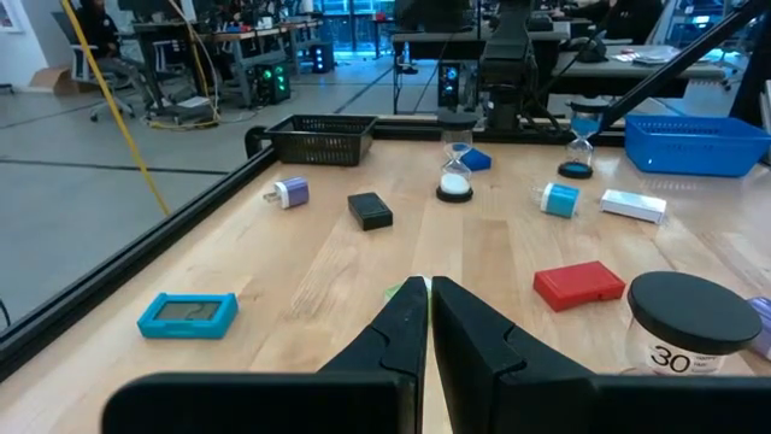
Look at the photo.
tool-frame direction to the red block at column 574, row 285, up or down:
down
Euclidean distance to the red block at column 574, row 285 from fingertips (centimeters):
24.4
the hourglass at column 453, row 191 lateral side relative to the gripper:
right
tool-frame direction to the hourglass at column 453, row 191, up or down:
down
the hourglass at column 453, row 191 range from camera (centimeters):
47.7
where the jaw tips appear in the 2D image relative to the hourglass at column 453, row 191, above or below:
below
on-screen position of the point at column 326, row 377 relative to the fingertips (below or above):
below
